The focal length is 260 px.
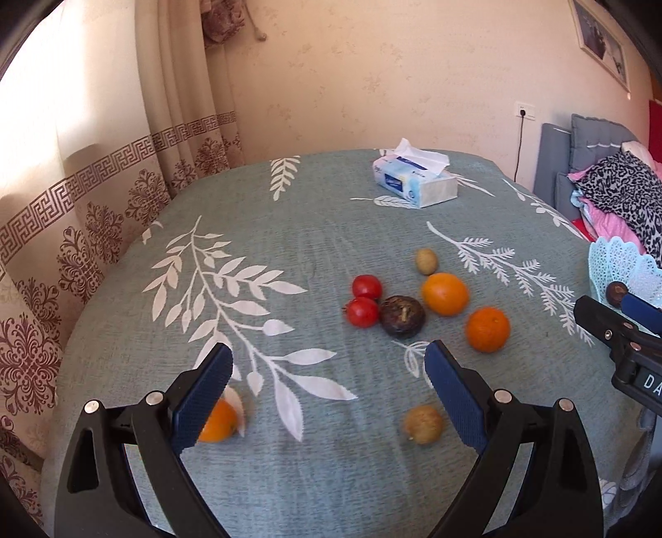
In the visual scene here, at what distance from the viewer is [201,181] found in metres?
0.507

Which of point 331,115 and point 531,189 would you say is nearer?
point 331,115

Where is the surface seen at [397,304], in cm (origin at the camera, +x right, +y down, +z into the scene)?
(5.7, 2.5, 20.3)

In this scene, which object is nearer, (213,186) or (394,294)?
(394,294)

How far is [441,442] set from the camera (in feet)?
0.434

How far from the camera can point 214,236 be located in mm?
346

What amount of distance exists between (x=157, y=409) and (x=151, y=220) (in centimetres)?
56.2

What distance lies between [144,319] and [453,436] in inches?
12.35

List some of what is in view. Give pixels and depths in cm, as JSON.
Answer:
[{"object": "tissue box", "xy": [414, 182], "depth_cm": 34.1}, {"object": "dark fruit", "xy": [402, 315], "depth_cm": 19.5}, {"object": "tablecloth", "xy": [290, 256], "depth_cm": 29.7}]

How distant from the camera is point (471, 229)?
31.1cm

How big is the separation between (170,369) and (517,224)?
487mm

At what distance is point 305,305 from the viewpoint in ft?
0.793

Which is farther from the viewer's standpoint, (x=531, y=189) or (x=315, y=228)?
(x=531, y=189)

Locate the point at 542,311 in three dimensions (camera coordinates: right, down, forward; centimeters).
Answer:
(22.5, 3.9, 19.6)

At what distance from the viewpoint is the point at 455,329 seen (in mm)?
203

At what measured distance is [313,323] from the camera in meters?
0.225

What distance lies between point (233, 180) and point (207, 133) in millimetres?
336

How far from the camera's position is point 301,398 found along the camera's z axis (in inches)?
6.76
